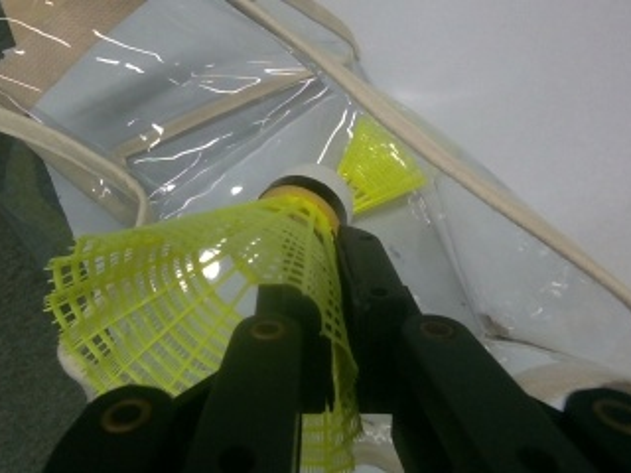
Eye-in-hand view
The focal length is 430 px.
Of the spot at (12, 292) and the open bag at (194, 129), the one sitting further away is the spot at (12, 292).
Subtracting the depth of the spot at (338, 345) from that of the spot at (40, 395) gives 860 mm.
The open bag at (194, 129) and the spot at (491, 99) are 235 mm apart.
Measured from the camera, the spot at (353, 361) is 82 mm away.
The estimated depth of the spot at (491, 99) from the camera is 348 mm.
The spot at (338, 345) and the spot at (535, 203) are 308 mm apart.
